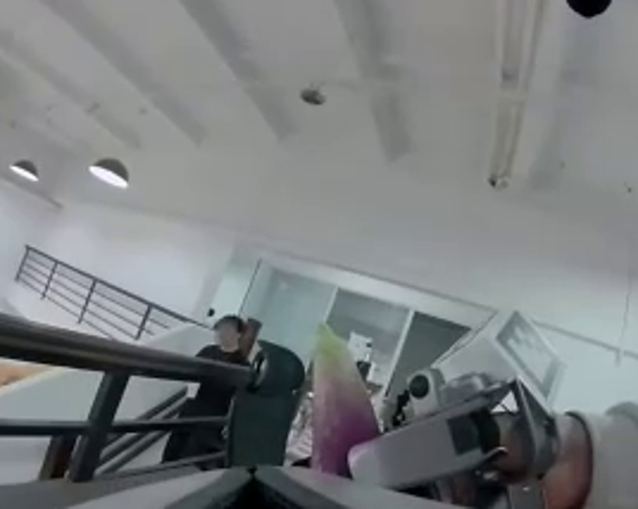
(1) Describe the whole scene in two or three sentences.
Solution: The tilted view looks up into a bright white room with a beamed ceiling and hanging dome lamps. A person in dark clothes is near dark metal railings, with glass panels behind. In the foreground are a purple object with a pale green tip and grey mechanical parts.
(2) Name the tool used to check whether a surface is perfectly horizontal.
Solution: A spirit level
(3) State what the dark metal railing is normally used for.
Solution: It keeps people from falling and gives them something to hold.
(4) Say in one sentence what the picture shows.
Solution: It shows a tilted, upward view of a white indoor space with dark railings, a person in dark clothes, and a purple and green object beside some grey robotic hardware.
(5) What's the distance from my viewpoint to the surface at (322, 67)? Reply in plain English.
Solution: Maybe 3.05 metres.
